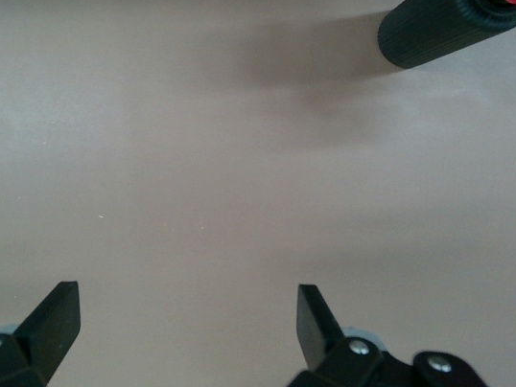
remaining gripper advance to the cylinder @ (443, 18)	275 mm
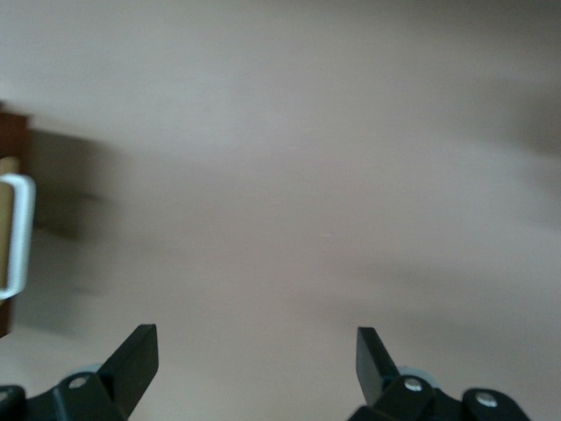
remaining gripper advance to the handle @ (20, 233)	278 mm
